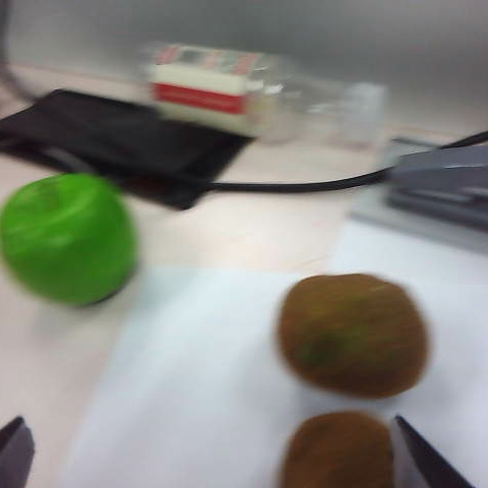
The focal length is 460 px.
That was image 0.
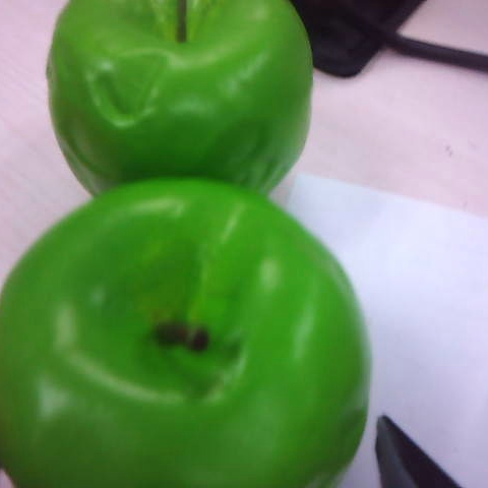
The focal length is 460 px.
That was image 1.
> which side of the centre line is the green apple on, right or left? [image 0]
Left
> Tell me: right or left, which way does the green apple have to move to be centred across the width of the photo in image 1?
Right
